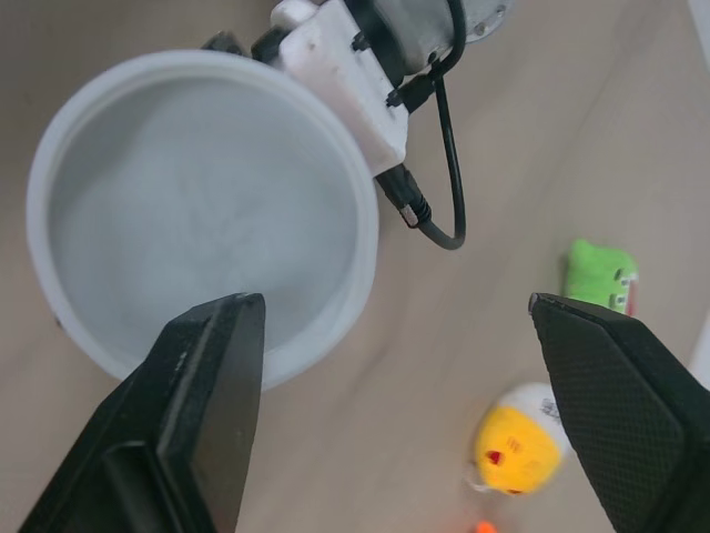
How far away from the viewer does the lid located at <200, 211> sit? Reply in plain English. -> The camera is 10.0 cm from the lid located at <200, 211>.
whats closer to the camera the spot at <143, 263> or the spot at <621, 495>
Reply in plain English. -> Looks like the spot at <621, 495>.
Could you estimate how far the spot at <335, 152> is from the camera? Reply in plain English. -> It's roughly 9.7 cm from the lens.
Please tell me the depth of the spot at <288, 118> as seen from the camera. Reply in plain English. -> That's 9.4 cm.
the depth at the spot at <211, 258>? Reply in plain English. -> Estimated at 10.4 cm.
